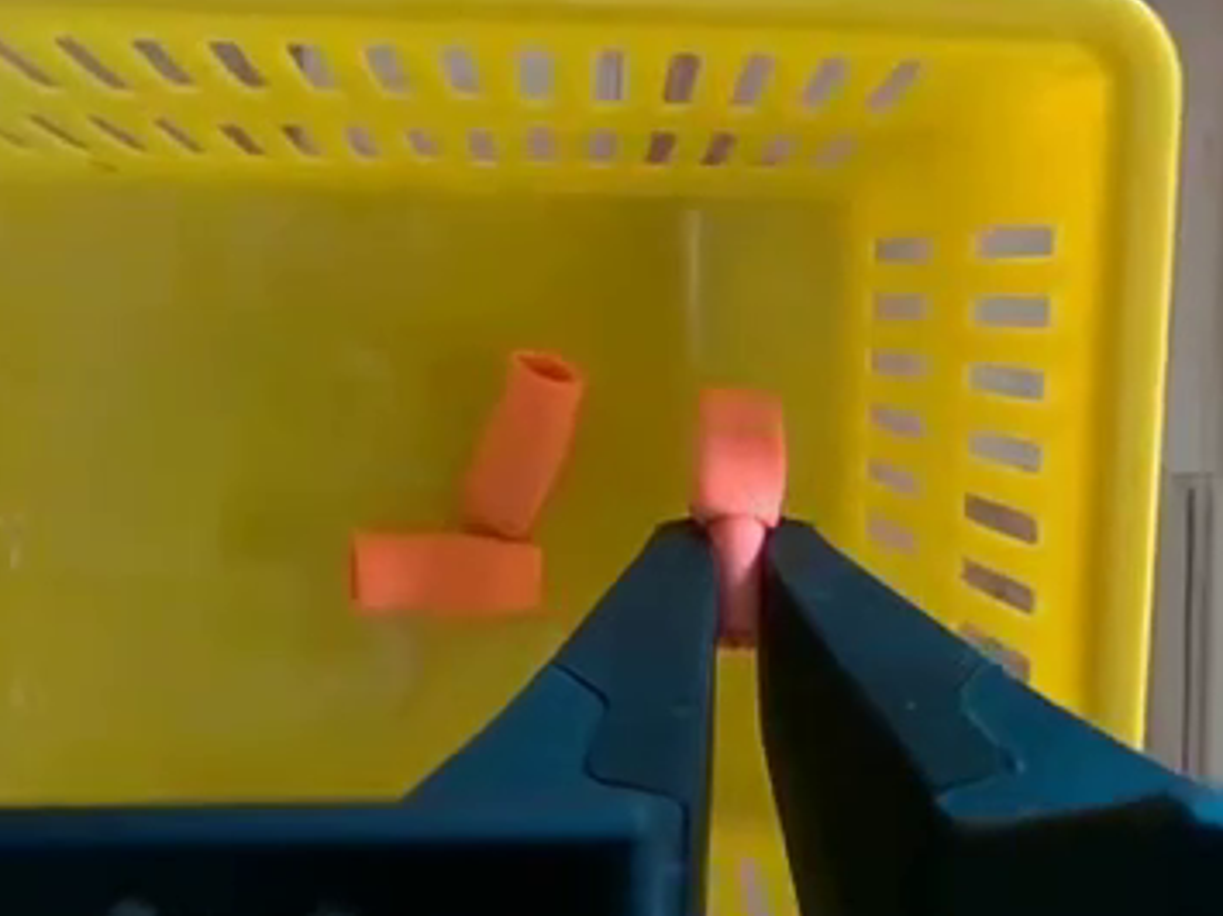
(1) If this photo were cropped to just its right half, would most of the yellow bin at [53, 242] survive the crop?
A: no B: yes
Solution: A: no
(2) Does the yellow bin at [53, 242] appear somewhere other than left of the photo's centre?
A: no B: yes
Solution: A: no
